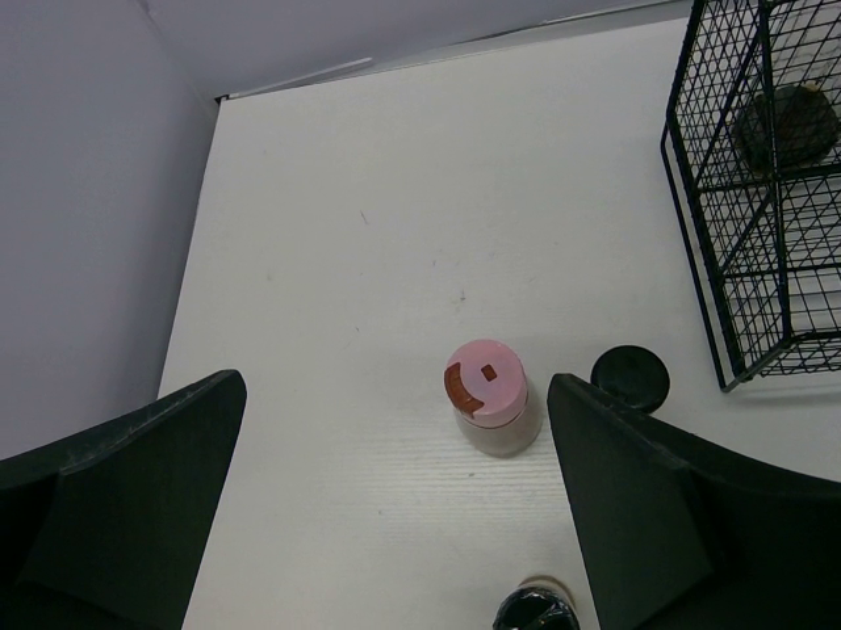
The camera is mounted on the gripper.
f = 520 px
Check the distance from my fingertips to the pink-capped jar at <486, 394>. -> 15.2 cm
